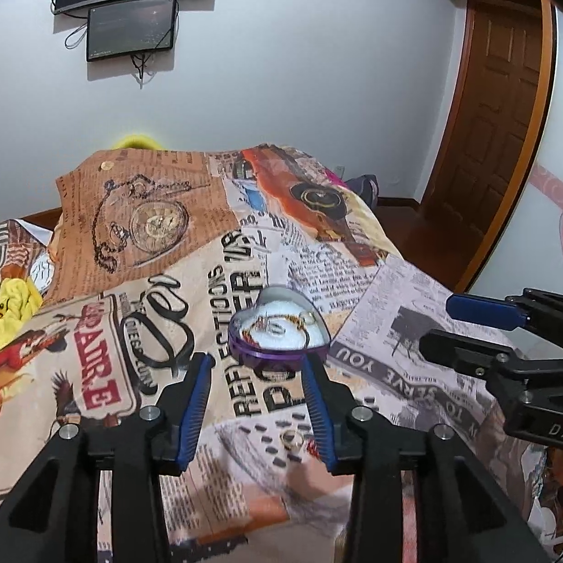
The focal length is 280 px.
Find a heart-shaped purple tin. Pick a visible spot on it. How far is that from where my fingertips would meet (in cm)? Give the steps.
Where the fingertips would meet: at (256, 362), depth ~ 13.1 cm
Heart-shaped purple tin: at (298, 314), depth ~ 30.0 cm
Forward = object depth - fingertip depth = 30.0 - 13.1 = 16.9 cm
Right of the fingertips ~ 4.5 cm
Down from the fingertips ~ -0.8 cm
Total distance = sqrt(forward**2 + right**2 + down**2) = sqrt(16.9**2 + 4.5**2 + (-0.8)**2) = 17.5 cm
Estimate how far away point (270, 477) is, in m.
0.175
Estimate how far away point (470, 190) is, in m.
1.447
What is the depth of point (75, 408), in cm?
20.8
